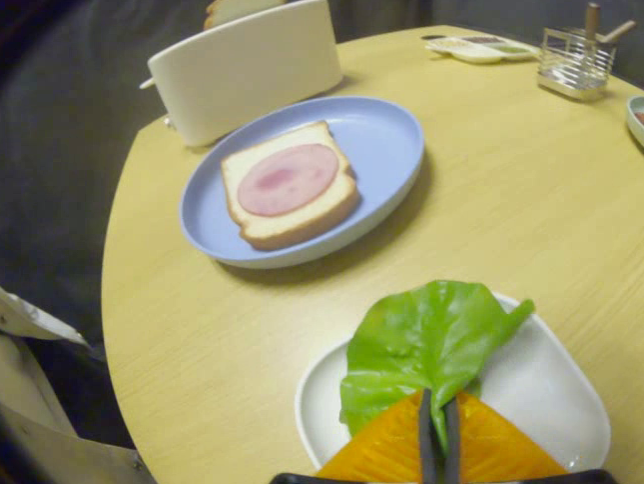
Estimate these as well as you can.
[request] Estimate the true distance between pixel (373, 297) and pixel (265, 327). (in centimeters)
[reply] They're about 7.6 cm apart.
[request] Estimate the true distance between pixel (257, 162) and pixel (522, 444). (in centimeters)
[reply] They're about 28.9 cm apart.
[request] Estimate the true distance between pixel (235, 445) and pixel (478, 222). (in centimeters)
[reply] They're about 23.8 cm apart.
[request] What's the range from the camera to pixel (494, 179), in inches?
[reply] It's about 9.0 in away.
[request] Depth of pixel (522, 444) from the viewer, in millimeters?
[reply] I'd estimate 72 mm.
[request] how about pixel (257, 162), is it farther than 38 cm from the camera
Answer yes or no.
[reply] No.
